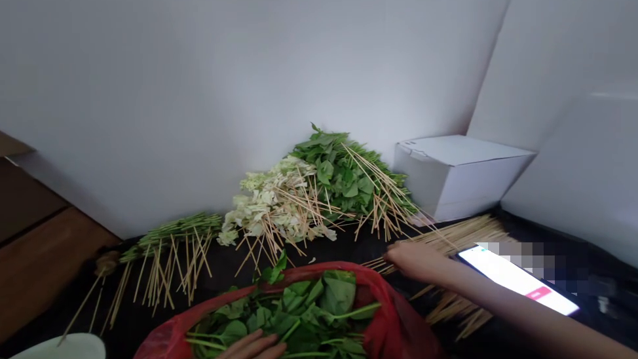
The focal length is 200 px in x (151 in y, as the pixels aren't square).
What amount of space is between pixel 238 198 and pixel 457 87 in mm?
763

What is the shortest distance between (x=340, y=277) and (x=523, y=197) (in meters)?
0.480

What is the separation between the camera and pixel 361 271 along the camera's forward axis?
295mm

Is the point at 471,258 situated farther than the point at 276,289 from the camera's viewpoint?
Yes

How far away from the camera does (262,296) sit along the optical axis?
317 millimetres

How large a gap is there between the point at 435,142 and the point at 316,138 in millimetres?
336

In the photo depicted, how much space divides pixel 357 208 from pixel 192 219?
457 mm

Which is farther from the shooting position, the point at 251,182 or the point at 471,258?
the point at 251,182

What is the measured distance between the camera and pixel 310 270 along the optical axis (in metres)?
0.339

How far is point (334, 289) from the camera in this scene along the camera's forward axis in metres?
0.296

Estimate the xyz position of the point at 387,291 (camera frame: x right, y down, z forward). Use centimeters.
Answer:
(9.2, 20.0, 25.4)

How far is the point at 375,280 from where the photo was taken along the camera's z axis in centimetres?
27.0

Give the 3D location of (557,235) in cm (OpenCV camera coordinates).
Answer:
(46.6, 14.5, 38.7)

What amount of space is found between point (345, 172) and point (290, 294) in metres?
0.367

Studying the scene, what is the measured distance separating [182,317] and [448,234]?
55.8 centimetres

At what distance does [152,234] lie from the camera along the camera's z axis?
0.521 metres

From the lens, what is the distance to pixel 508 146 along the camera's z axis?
0.486 metres

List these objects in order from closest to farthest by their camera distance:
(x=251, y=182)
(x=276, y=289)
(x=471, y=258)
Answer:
1. (x=276, y=289)
2. (x=471, y=258)
3. (x=251, y=182)

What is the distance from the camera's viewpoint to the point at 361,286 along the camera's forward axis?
0.297 m

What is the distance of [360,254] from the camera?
1.493 feet

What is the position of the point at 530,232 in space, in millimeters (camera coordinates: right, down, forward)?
(450, 150, 422)

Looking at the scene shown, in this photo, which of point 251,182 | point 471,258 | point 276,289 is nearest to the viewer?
point 276,289
